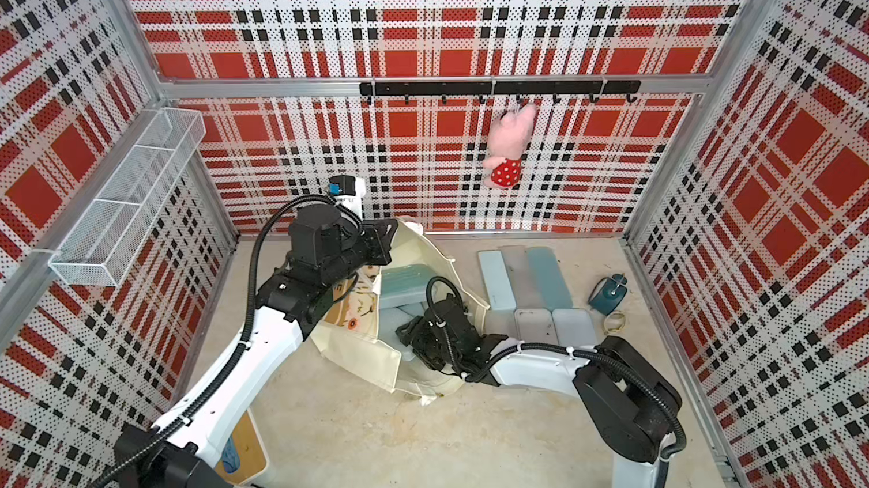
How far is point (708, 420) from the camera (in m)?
0.927
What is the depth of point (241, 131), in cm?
101.6
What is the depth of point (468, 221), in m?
1.276
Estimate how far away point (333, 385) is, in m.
0.931
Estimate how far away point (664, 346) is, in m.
1.012
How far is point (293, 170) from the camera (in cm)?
111.3
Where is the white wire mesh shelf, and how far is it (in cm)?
(100, 250), 69.4 cm
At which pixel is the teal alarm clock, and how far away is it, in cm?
(608, 294), 100.0 cm
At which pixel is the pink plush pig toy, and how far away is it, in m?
(508, 136), 0.933 m
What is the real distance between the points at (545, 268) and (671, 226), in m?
0.339
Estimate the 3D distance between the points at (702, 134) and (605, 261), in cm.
37.4
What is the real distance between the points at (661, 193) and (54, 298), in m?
1.327
